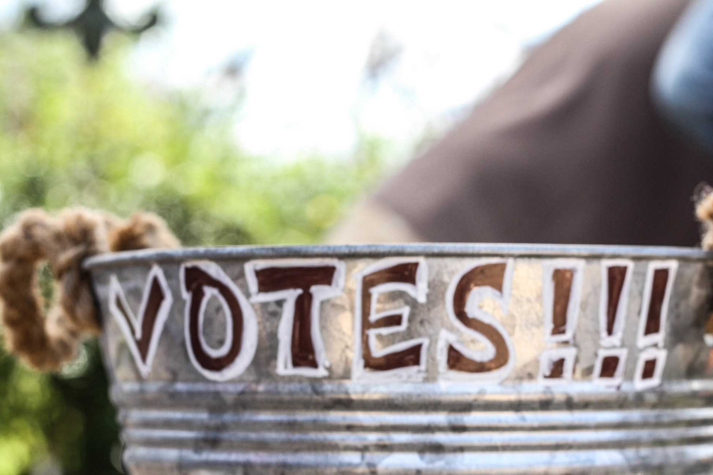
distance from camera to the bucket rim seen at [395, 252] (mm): 494
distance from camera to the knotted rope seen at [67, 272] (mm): 576
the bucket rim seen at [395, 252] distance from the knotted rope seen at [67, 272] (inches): 6
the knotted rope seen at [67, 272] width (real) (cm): 7
